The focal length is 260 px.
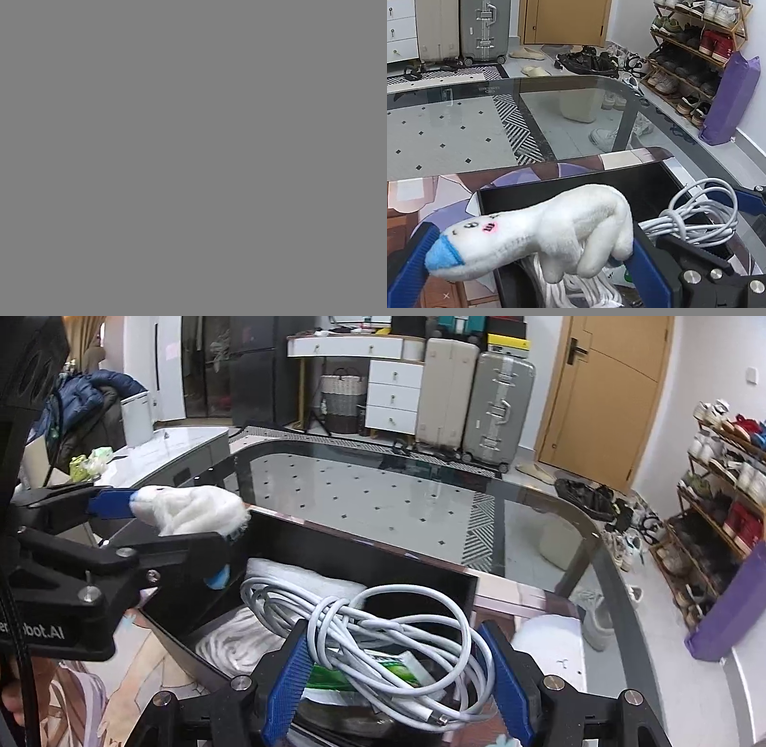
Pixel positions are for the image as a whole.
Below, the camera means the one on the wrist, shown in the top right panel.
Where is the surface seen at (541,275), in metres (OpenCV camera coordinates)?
(-0.023, 0.089, 0.171)

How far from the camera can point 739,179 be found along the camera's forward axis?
1195 millimetres

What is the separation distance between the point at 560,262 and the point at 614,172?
135 mm

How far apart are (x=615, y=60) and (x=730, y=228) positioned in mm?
1925

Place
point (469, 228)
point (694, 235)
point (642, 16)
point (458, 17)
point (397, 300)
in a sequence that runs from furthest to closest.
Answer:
1. point (642, 16)
2. point (458, 17)
3. point (694, 235)
4. point (469, 228)
5. point (397, 300)

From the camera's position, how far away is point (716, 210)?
18.0 cm

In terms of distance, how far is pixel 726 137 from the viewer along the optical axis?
1421 mm

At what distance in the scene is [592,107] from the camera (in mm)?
668

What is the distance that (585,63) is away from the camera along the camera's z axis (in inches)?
49.31

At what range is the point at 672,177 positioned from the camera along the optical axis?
232mm

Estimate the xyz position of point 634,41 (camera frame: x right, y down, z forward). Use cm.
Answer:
(58.1, -105.6, 222.9)

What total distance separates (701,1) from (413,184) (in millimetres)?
1713

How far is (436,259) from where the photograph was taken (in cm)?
7.8

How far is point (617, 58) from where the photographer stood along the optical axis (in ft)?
6.26

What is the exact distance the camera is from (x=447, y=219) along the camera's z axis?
0.23 meters

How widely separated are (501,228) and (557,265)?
0.03 meters

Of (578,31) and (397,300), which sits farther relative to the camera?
(578,31)

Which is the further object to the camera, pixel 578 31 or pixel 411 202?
pixel 578 31

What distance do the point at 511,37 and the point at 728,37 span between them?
1.80m

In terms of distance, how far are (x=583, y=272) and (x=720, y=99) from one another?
4.925 ft

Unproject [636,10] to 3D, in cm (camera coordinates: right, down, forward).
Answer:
(61.4, -132.9, 209.5)

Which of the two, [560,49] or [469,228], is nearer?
[469,228]

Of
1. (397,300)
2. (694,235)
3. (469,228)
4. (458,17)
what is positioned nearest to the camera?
(397,300)
